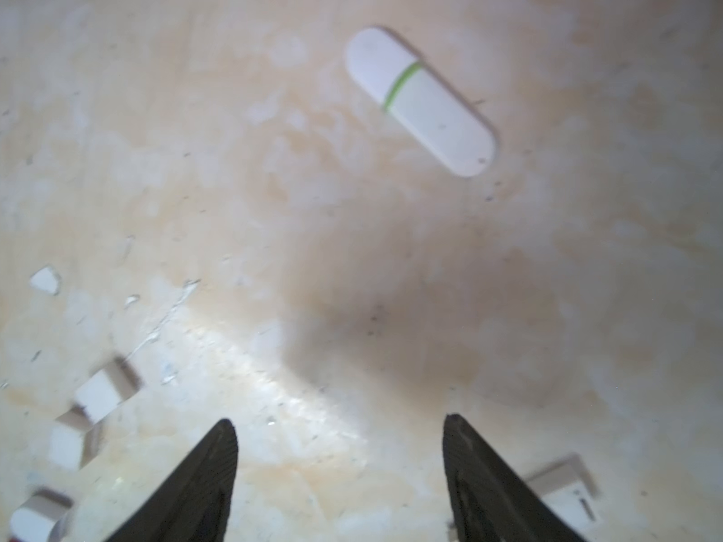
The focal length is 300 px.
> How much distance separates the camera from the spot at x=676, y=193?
Around 4.4 inches
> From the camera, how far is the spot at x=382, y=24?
Around 4.2 inches
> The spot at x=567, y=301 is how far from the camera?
Around 4.6 inches
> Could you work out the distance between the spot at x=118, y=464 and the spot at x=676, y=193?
Around 9.5 inches
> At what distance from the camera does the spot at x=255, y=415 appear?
Around 4.9 inches
